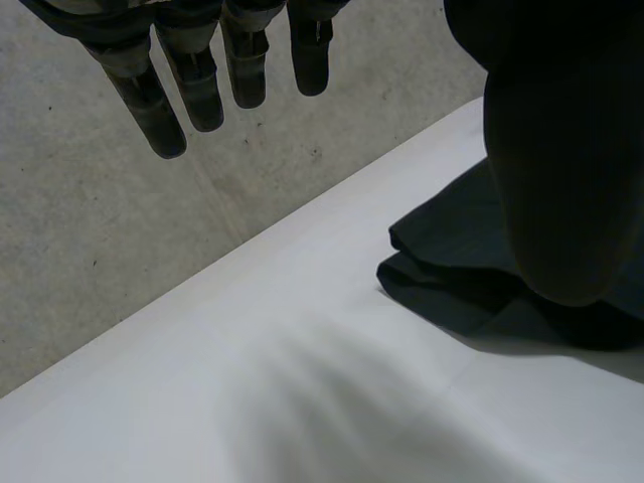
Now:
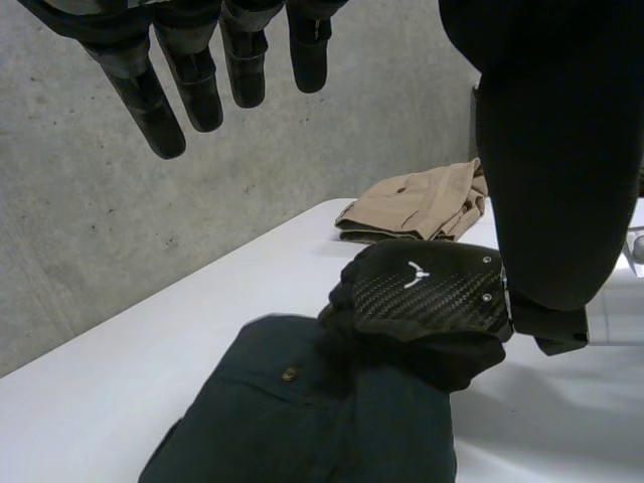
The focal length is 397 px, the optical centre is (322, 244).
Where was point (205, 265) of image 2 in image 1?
[350, 175]
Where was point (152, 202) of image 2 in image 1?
[294, 114]
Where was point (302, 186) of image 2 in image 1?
[442, 87]
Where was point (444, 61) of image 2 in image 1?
out of view
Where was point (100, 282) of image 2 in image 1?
[257, 193]
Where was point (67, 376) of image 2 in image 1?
[241, 265]
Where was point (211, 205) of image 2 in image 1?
[350, 114]
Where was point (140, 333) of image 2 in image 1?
[297, 229]
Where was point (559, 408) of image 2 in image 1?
out of view
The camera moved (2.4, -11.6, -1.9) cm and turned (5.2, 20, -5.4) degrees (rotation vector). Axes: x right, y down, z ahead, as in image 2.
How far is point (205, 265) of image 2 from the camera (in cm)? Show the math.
In image 1: (350, 175)
Lens distortion: small
Corrected for the turn = (350, 175) rotated by (-5.2, -20, 5.4) degrees = (214, 207)
Shift in y = 207 - 265 = -58 px
Pixels from centre = 207 - 244 = -37 px
Depth = (focal length * move down - pixels from centre * move ahead) / shift = (397 * (-11.6) - (-37) * (-1.9)) / (-58) = (-4605.2 - 70.3) / (-58) = -4675.5 / (-58) = 80.6 cm
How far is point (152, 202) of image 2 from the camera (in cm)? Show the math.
In image 1: (294, 114)
Lens distortion: small
Corrected for the turn = (294, 114) rotated by (-5.2, -20, 5.4) degrees = (160, 135)
Shift in y = 135 - 202 = -67 px
Pixels from centre = 135 - 244 = -109 px
Depth = (focal length * move down - pixels from centre * move ahead) / shift = (397 * (-11.6) - (-109) * (-1.9)) / (-67) = (-4605.2 - 207.1) / (-67) = -4812.3 / (-67) = 71.8 cm
